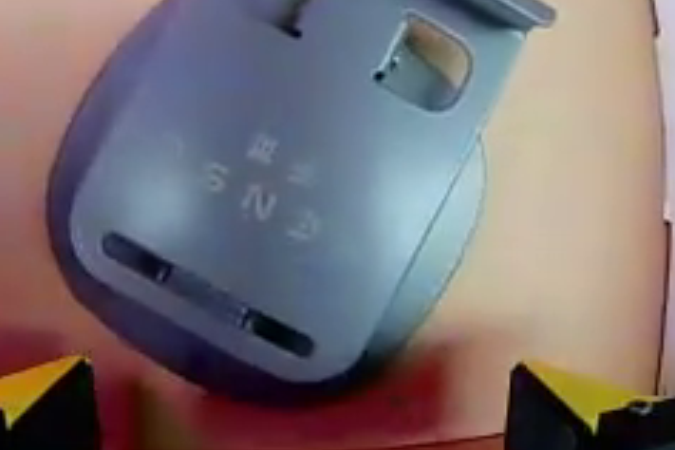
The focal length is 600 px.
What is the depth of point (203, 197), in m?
0.10
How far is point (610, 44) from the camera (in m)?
0.12
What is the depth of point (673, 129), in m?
0.12
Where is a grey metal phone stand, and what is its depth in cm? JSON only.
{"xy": [274, 183], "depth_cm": 10.0}
